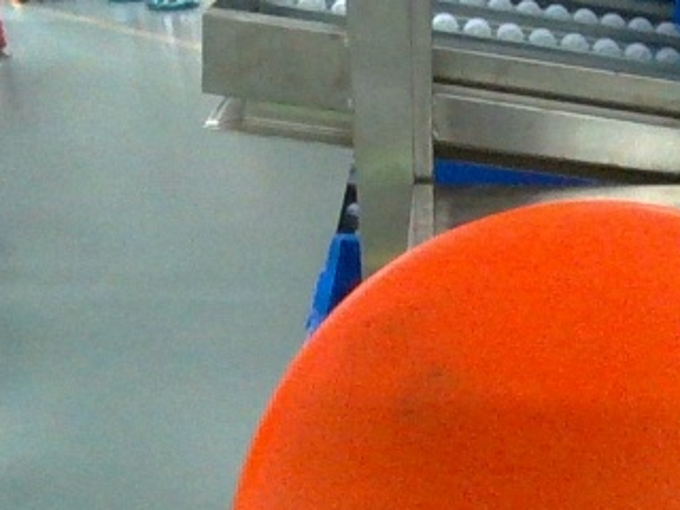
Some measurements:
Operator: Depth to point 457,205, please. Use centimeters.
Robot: Approx. 67.7 centimeters
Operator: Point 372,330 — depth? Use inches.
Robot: Approx. 2.9 inches
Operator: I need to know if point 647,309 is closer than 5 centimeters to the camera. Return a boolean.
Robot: False
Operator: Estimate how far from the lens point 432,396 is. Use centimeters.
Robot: Approx. 6.9 centimeters
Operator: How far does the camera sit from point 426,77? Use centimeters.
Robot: Approx. 68.7 centimeters
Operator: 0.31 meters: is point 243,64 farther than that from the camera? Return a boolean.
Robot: True
